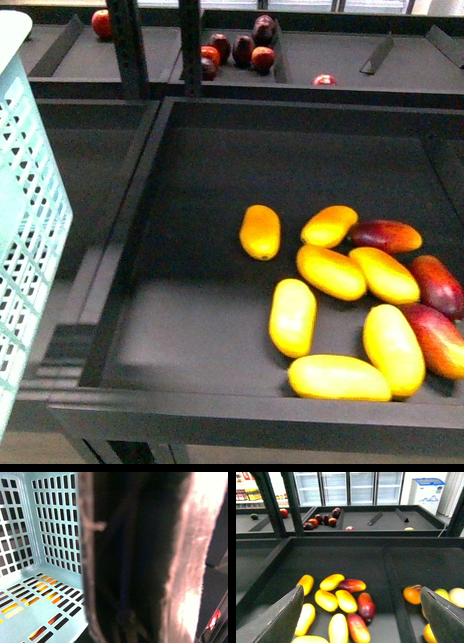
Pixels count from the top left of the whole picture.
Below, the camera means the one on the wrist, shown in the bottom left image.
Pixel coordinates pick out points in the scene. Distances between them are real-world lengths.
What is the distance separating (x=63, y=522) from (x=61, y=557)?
78mm

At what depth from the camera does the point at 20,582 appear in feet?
0.98

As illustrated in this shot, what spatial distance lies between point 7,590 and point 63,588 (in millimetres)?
109

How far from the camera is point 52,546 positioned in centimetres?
31.3

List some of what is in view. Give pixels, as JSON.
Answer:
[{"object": "slotted basket floor", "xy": [43, 596]}]

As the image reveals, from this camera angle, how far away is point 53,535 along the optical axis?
11.81 inches

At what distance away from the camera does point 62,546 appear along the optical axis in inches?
11.82

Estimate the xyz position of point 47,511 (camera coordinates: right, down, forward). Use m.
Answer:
(-0.134, -0.097, 0.284)

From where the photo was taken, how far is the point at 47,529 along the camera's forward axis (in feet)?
0.99

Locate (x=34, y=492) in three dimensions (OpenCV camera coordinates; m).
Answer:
(-0.153, -0.129, 0.272)

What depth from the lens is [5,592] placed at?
0.27 metres

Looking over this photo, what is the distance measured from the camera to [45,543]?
12.60 inches

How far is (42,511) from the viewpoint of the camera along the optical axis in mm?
287
